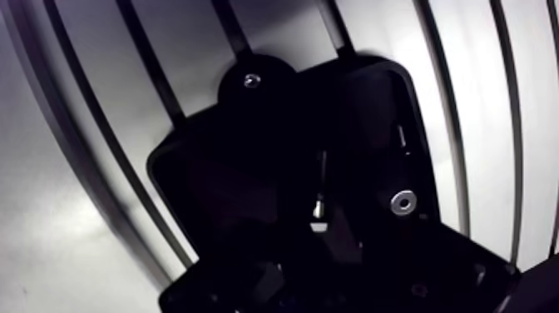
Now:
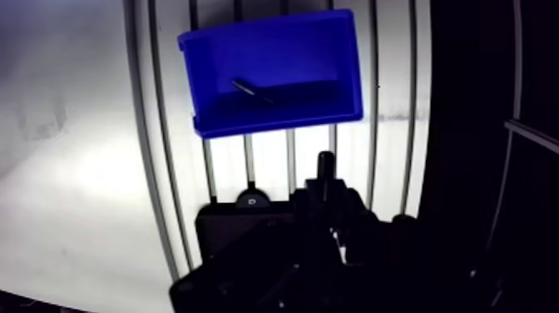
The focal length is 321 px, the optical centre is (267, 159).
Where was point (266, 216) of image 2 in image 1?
[299, 107]
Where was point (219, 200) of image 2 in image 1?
[187, 112]
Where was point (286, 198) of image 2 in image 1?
[333, 55]
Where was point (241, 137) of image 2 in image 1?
out of view
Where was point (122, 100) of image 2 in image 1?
out of view
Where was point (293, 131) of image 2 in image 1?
out of view
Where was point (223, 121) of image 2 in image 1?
out of view
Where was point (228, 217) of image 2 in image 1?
[216, 143]
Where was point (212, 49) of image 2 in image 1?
out of view
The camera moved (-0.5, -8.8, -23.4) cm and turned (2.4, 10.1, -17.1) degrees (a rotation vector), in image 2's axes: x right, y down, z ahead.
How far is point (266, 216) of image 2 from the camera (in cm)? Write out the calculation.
Same point in image 1: (299, 107)
Lens distortion: small
Without the rotation = (299, 107) rotated by (-2.4, -10.1, 17.1) degrees = (255, 124)
Parallax in y = 124 - 216 = -92 px
Pixels from centre = 124 - 159 = -35 px
Depth = (focal length × move down - pixels from centre × move ahead) / parallax = (321 × (-8.8) - (-35) × (-23.4)) / (-92) = (-2824.8 - 819) / (-92) = -3643.8 / (-92) = 39.6 cm
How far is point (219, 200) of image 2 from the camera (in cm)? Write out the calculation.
Same point in image 1: (187, 112)
Lens distortion: small
Without the rotation = (187, 112) rotated by (-2.4, -10.1, 17.1) degrees = (142, 92)
Parallax in y = 92 - 200 = -108 px
Pixels from centre = 92 - 159 = -67 px
Depth = (focal length × move down - pixels from centre × move ahead) / parallax = (321 × (-8.8) - (-67) × (-23.4)) / (-108) = (-2824.8 - 1567.8) / (-108) = -4392.6 / (-108) = 40.7 cm
